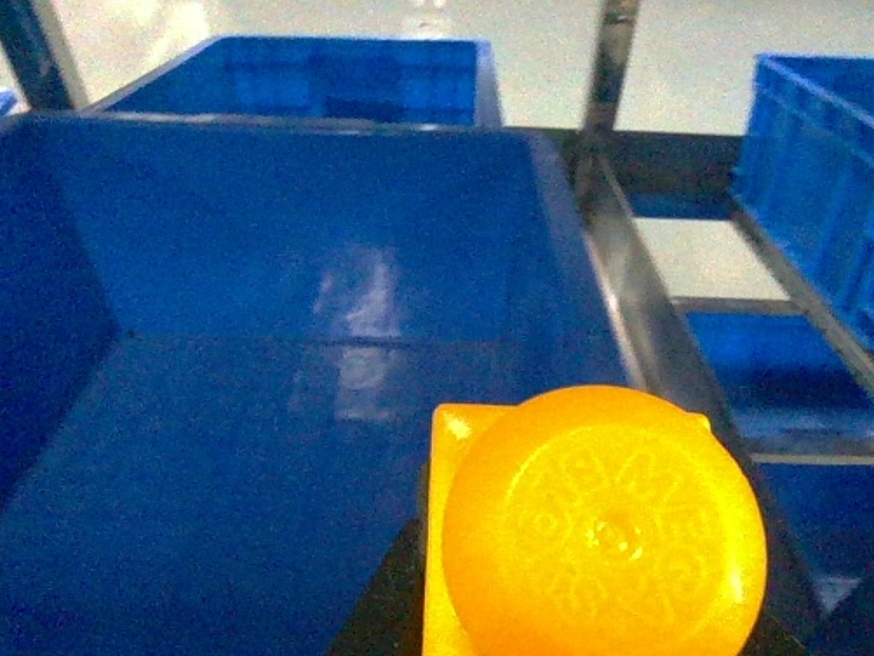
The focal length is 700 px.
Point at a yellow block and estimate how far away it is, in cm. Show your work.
Location: (599, 555)
Endpoints: (427, 585), (761, 599)
Size in pixels = sqrt((761 - 427)^2 + (599 - 585)^2) = 334 px
True size: about 3.2 cm
Depth = focal length * true size / size in pixels = 700 * 3.2 / 334 = 6.7 cm
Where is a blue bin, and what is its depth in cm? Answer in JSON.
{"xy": [375, 79], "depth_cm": 85.5}
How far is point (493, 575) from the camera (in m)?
0.065
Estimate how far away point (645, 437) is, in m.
0.068
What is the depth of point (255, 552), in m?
0.402
